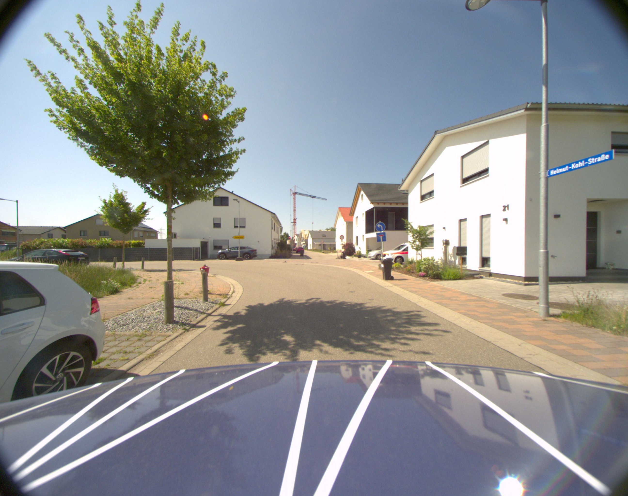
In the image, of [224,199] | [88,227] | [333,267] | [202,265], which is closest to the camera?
[333,267]

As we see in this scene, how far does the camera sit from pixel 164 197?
516 cm

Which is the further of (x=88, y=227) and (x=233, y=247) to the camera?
(x=88, y=227)

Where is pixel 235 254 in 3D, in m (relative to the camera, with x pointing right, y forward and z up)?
(-9.19, 25.36, -0.44)

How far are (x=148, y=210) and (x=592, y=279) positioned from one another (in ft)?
79.2

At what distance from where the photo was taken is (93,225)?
52.0m

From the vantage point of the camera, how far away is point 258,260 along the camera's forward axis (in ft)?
82.4

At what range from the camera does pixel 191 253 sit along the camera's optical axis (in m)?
23.9

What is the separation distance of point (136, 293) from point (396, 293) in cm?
923

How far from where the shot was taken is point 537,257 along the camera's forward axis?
24.5 ft

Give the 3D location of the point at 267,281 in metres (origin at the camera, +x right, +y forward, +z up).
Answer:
(-2.45, 11.31, -1.56)

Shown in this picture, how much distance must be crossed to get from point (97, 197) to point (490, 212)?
72.3 feet

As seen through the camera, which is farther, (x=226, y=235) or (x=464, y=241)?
(x=226, y=235)

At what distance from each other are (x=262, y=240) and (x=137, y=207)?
1501 cm

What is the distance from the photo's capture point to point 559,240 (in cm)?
748

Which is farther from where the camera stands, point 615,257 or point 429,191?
point 429,191

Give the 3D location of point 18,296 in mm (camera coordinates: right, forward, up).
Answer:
(-2730, 2031, -420)

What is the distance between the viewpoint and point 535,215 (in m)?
7.34

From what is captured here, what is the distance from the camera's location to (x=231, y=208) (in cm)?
2869

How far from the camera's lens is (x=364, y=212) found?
2834 centimetres

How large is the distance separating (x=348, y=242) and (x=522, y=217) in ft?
103

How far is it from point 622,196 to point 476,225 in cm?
408

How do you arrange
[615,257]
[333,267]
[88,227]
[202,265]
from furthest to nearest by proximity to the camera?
[88,227] > [202,265] > [333,267] > [615,257]
